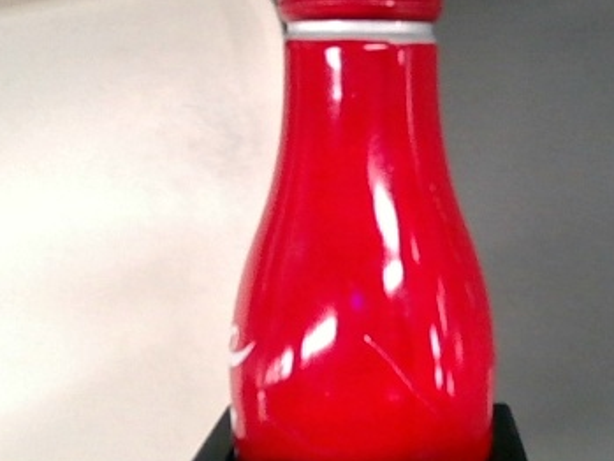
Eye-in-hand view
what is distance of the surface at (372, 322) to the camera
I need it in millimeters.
110 millimeters
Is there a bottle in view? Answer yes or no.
yes
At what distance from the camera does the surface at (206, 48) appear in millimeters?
290 millimeters
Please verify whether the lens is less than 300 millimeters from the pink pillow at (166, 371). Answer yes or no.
not in frame
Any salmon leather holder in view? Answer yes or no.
no
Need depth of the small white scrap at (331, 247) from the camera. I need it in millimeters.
not in this picture
